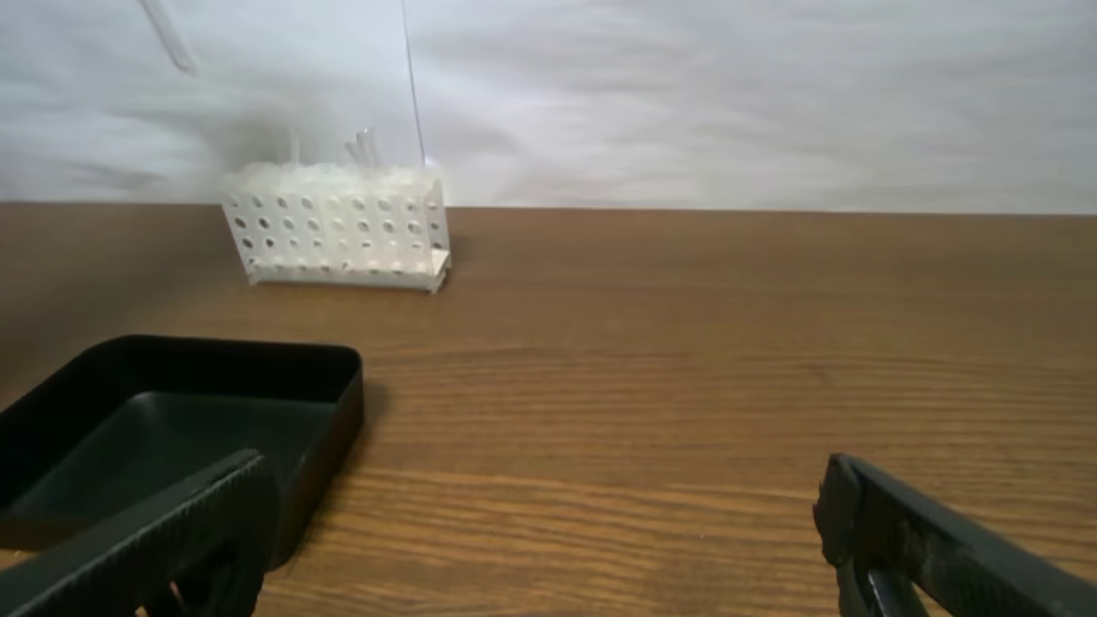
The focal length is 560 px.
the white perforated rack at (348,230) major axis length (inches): 7.2
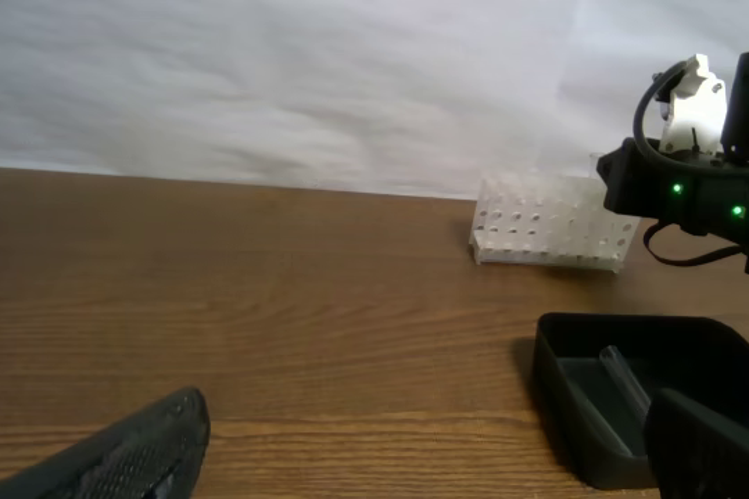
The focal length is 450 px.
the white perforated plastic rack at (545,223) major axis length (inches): 7.2
